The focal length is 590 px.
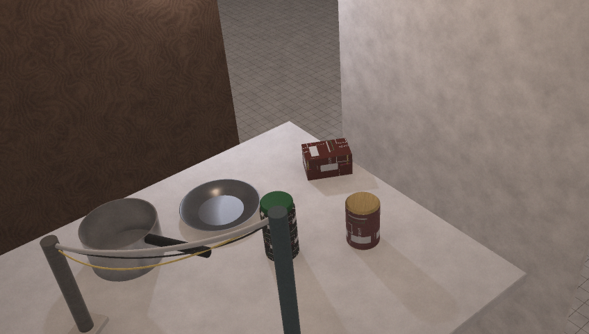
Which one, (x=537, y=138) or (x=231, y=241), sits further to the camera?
(x=537, y=138)

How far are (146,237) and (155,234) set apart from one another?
1.54 inches

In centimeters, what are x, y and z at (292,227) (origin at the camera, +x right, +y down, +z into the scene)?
(-0.5, 12.6, 123.1)

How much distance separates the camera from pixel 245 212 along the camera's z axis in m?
1.41

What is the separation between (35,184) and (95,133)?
225 millimetres

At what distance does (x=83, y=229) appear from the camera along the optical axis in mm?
1298

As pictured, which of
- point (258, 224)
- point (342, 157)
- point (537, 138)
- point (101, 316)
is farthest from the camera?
point (342, 157)

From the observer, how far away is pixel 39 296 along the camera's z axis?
1255 millimetres

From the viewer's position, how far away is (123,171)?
6.213ft

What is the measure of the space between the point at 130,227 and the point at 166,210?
99 mm

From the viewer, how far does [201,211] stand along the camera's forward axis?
143.6 cm

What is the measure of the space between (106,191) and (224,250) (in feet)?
2.38

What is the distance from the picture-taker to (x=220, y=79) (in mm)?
1966

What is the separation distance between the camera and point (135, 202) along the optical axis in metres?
1.35

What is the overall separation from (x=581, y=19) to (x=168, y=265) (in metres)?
0.97

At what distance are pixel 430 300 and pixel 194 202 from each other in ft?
2.02

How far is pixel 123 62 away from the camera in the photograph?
1.73 m

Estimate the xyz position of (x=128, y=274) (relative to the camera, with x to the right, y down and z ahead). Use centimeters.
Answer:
(-35.4, 22.9, 126.4)

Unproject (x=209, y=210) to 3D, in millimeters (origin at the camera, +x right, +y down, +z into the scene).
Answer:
(-206, 105, 1435)

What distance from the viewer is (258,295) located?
1211 millimetres

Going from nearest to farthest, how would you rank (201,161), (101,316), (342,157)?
(101,316) < (342,157) < (201,161)

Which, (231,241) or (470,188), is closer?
(231,241)
